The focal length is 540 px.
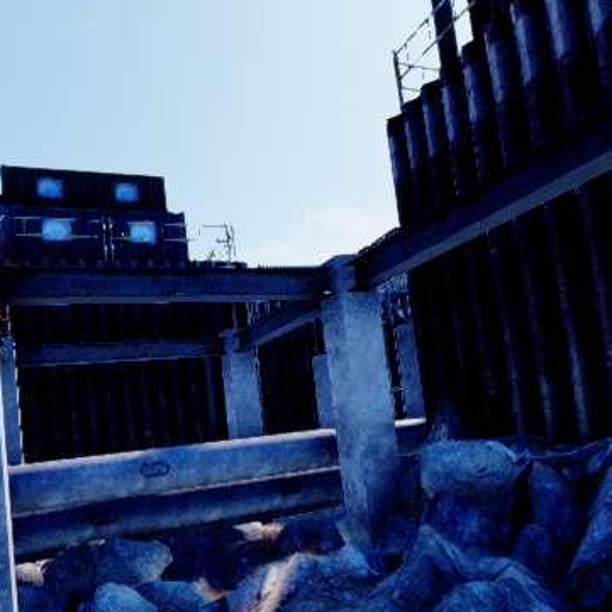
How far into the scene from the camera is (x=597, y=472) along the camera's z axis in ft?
18.1

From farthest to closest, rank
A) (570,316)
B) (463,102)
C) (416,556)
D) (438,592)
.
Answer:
(463,102), (570,316), (416,556), (438,592)

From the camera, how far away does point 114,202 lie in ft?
71.1

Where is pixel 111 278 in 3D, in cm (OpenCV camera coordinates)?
(-243, -31, 664)

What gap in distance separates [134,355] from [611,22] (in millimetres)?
9367

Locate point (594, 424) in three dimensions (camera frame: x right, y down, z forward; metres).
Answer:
(3.62, 1.55, 7.08)

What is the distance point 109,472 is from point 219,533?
3.38 meters

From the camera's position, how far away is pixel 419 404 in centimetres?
1403

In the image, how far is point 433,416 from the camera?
31.9ft

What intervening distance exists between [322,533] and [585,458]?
18.5 ft

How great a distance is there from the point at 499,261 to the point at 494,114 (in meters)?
2.21

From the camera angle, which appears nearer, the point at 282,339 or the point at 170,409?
the point at 170,409

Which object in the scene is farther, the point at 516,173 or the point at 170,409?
the point at 170,409

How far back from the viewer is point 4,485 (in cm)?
528

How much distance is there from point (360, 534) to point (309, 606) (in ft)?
7.67

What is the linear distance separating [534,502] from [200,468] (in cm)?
481

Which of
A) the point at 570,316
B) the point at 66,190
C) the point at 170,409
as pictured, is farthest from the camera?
the point at 66,190

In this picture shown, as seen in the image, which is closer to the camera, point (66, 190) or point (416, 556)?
point (416, 556)

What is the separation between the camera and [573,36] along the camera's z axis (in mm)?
7685

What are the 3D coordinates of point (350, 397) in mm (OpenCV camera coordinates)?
(587, 1306, 7514)

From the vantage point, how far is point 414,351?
1433 centimetres

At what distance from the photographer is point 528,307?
8011mm

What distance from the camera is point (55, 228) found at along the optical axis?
17993 mm
